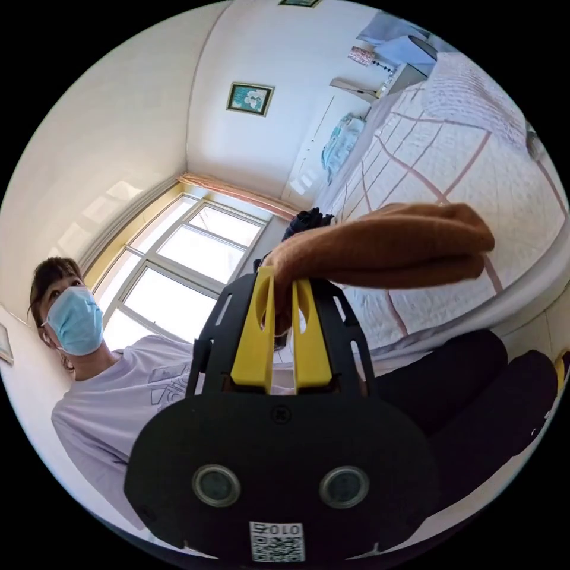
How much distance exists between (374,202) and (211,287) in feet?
5.42

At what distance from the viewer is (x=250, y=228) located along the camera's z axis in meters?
2.29

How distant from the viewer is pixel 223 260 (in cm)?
189.2

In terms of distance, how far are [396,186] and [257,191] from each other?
7.557ft

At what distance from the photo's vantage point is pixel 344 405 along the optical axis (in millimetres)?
46

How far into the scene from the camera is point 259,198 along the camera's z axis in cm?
200.1

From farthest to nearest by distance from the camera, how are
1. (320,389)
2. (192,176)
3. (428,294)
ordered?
(192,176), (428,294), (320,389)

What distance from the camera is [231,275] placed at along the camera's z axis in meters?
1.82

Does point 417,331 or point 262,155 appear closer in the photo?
point 417,331

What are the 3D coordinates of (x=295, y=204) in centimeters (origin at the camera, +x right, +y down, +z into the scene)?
(15.2, -122.8, 217.0)

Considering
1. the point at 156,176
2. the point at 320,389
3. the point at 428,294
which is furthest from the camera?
the point at 156,176

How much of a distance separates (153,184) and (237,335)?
276.6 centimetres

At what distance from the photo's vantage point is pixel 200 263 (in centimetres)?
177.0

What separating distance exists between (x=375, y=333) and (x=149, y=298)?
78.48 inches

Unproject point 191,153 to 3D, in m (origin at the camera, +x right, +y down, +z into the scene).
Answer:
(-1.416, -2.073, 1.741)

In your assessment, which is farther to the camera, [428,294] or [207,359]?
[428,294]

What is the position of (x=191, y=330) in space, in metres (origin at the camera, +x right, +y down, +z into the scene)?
(-0.933, 0.389, 1.470)

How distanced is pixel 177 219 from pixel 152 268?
823mm

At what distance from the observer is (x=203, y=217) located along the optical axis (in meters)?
2.14

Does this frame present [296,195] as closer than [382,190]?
No

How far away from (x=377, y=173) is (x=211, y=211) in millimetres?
2464

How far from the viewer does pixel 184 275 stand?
1.61m

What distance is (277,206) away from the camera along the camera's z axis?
2.02m
